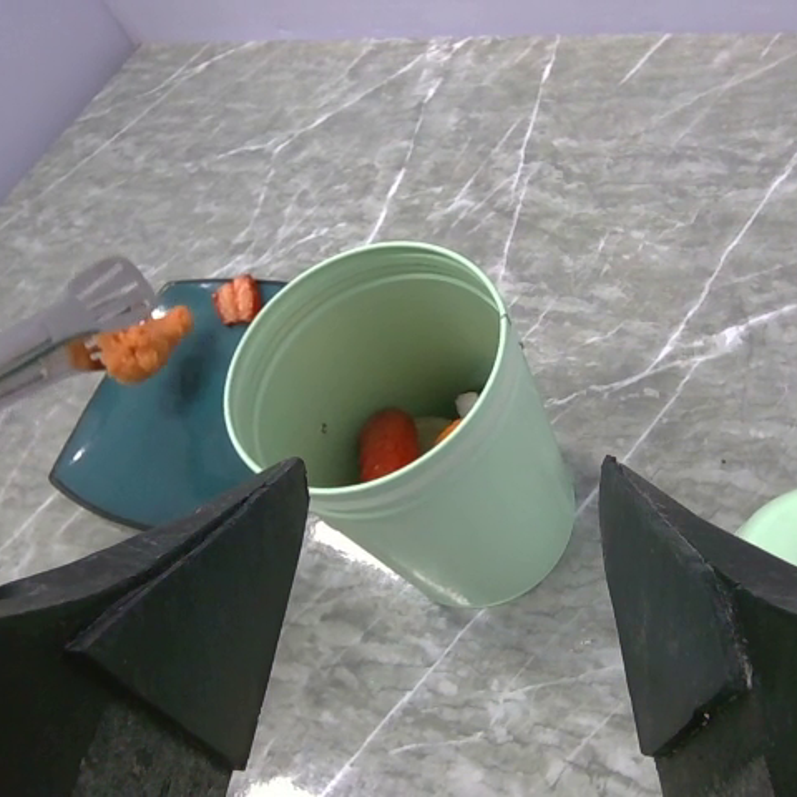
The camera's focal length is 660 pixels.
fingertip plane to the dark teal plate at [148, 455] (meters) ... 0.16
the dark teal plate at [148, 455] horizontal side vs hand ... left
